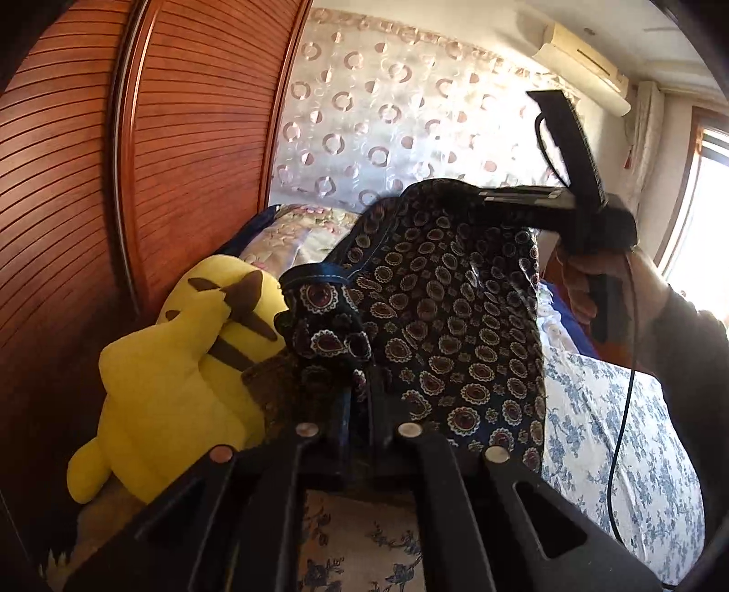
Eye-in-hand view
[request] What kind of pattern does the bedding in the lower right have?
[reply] It has a blue floral pattern on a white background.
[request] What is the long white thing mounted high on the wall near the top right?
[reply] It is a wall-mounted air conditioner.
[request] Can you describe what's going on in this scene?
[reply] In a bedroom, a hand on the right grips a black device with a cable, while a dark patterned cloth is held up in the middle. A yellow plush toy sits on the left beside reddish-brown wooden panels, and there is a bed with floral bedding behind and to the right. Bright light comes in from a window on the far right.
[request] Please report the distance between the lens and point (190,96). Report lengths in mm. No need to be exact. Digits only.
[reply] 399
